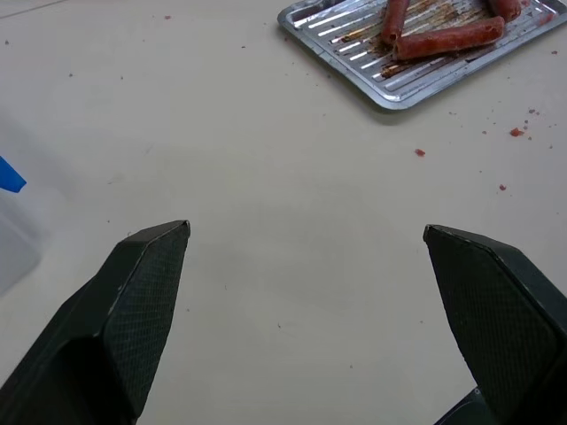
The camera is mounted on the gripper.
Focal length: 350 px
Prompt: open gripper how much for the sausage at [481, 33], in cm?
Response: Around 1.5 centimetres

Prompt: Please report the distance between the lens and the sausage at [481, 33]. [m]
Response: Around 0.245 metres

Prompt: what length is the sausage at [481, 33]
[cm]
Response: Around 8.3 centimetres

